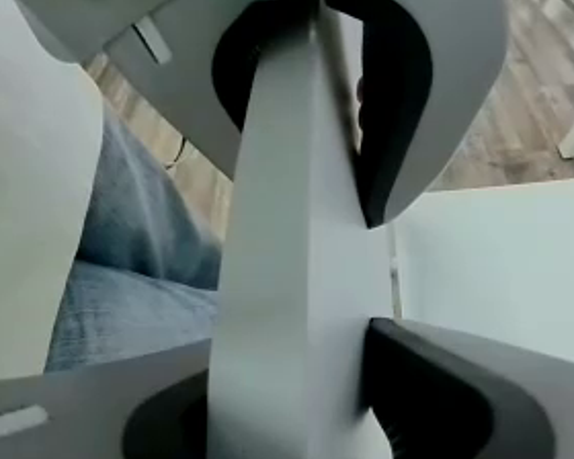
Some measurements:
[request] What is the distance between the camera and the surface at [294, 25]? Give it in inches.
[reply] approximately 3.3 inches
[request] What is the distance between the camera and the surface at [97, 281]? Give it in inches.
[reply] approximately 9.9 inches
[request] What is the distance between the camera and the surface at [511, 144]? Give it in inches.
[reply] approximately 32.5 inches
